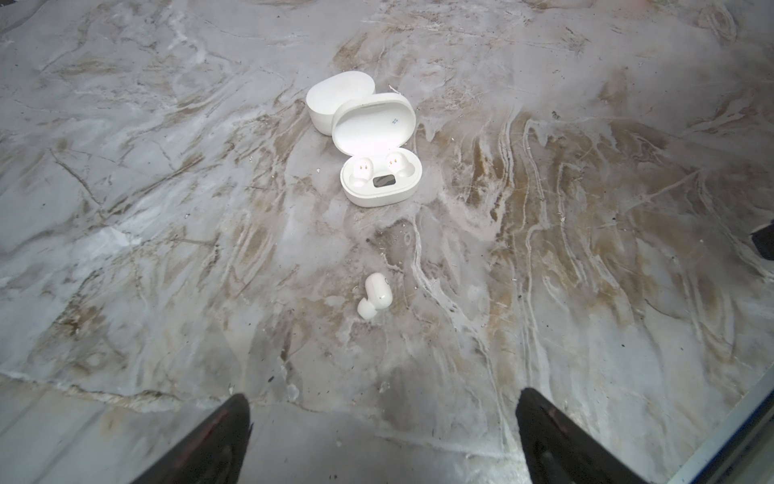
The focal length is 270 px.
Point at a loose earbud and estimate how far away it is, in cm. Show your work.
Position in the image: (375, 295)
Endpoints: (370, 318), (383, 276)
Size in pixels = √((383 − 370)² + (318 − 276)²) = 44 px
Real size ≈ 2.6 cm
Distance from the camera = focal length × real size ÷ size in pixels = 270 × 2.6 ÷ 44 = 16.0 cm
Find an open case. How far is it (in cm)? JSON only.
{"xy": [377, 200], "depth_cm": 19.2}
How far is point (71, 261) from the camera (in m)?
0.192
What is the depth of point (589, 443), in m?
0.069
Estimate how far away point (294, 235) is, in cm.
19.6
